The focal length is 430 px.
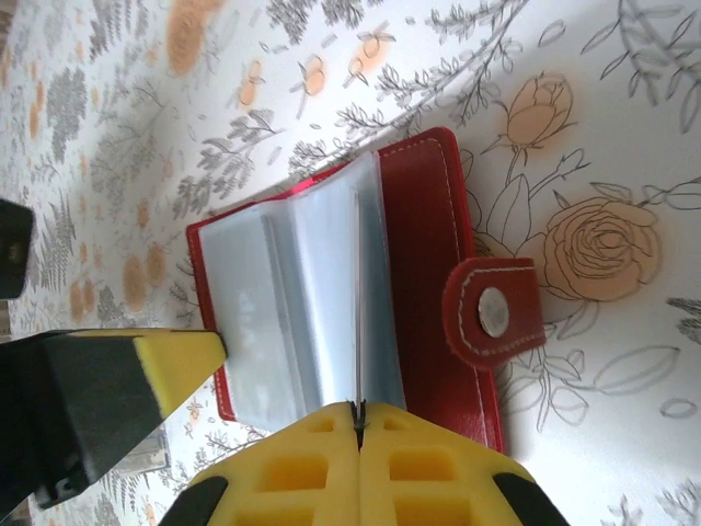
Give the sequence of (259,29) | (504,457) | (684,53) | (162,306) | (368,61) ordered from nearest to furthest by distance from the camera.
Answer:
(504,457), (684,53), (368,61), (259,29), (162,306)

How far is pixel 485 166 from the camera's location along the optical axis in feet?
0.410

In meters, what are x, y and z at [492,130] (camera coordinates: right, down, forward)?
(0.040, -0.038, 0.123)

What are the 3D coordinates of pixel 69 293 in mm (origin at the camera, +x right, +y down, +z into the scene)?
(-282, 30, 421)

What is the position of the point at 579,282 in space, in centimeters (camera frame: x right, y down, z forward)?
(5.8, 0.5, 10.9)

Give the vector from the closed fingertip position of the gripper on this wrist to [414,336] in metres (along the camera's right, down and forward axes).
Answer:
(0.018, -0.012, 0.040)

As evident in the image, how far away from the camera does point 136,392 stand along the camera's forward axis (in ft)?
0.556

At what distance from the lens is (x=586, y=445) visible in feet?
0.361

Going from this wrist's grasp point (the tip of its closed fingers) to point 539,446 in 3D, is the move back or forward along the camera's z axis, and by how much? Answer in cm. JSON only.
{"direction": "forward", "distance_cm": 2.5}

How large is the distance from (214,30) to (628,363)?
9.17 inches

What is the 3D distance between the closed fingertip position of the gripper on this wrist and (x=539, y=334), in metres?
0.049

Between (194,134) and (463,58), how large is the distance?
0.544ft

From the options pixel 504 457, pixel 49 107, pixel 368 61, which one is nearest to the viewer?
pixel 504 457

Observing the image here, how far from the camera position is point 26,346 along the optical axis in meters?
0.167

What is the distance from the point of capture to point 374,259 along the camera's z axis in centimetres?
12.8

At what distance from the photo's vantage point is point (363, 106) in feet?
0.509

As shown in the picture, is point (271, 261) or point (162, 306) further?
point (162, 306)

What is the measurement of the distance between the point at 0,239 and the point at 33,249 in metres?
0.413

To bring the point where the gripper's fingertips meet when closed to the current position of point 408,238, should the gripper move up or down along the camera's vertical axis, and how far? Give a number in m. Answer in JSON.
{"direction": "up", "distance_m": 0.043}

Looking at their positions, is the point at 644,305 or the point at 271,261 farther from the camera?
the point at 271,261

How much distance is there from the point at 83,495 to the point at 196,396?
290 mm

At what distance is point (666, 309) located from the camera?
97mm

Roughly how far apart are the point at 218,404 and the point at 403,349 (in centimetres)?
13.3

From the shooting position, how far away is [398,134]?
0.477 feet

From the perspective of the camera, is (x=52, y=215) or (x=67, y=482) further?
(x=52, y=215)

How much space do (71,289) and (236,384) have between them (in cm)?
31.0

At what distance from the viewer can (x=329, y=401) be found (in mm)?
162
